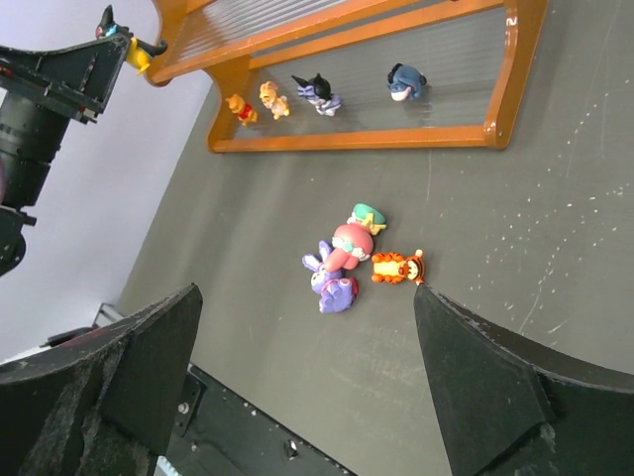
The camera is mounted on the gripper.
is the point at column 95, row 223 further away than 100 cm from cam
No
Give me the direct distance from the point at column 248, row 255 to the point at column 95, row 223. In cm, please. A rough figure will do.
39 cm
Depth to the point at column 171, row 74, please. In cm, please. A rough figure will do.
54 cm
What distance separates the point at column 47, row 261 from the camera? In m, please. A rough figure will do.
0.70 m
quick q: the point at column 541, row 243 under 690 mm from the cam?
Yes
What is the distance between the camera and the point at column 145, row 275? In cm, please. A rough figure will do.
72 cm
